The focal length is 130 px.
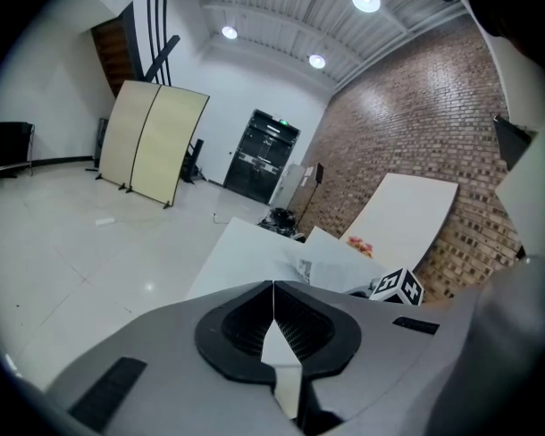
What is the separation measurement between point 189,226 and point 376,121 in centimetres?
362.3

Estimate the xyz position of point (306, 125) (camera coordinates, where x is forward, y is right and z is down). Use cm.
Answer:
(463.8, 133.9, -366.9)

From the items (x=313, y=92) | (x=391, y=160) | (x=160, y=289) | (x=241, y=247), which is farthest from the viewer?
(x=313, y=92)

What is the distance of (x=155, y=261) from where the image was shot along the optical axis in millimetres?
1011

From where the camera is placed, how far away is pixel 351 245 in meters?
0.640

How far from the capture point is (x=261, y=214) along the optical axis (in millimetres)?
3844

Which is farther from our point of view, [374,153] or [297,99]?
[297,99]

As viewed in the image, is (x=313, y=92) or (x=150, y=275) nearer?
(x=150, y=275)

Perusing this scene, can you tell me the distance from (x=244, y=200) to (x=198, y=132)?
307.5cm

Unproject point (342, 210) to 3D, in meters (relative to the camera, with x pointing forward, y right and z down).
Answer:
(2.084, 1.157, -0.121)

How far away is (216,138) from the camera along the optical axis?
168.21 inches

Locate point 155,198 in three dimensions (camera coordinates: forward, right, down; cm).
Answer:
(179.3, -193.4, -30.6)

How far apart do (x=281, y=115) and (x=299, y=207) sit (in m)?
3.683

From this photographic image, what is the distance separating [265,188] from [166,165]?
3913mm

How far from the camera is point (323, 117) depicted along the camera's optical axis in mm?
4379

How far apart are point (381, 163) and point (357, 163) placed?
0.529 m

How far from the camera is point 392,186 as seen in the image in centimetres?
123.0

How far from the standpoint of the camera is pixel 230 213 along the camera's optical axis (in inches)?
115.55

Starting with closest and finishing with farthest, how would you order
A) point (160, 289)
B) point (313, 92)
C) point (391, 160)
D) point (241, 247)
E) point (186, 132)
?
point (241, 247), point (160, 289), point (391, 160), point (186, 132), point (313, 92)

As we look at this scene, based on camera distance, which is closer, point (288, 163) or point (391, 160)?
point (391, 160)

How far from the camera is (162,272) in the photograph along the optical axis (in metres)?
0.963

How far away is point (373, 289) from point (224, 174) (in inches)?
210.02

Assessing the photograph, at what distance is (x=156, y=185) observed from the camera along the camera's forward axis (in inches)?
67.98
